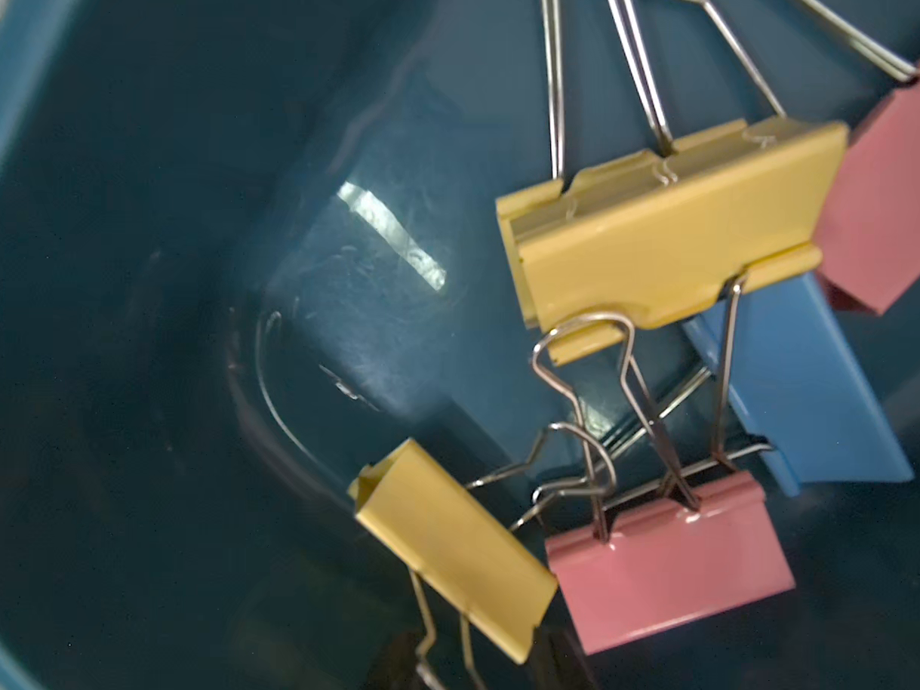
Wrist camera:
(1) Is the list [the blue clip @ (801, 396), the yellow clip @ (418, 509)] already sorted by image x from smallest to largest, with x growing rightward?
Solution: No.
(2) After rotating the image 180 degrees, does the pink clip @ (685, 566) appear to the left of the yellow clip @ (418, 509)?
Solution: Yes.
(3) After mirroring the image left-to-right, is the blue clip @ (801, 396) on the left or right side?
Solution: Left.
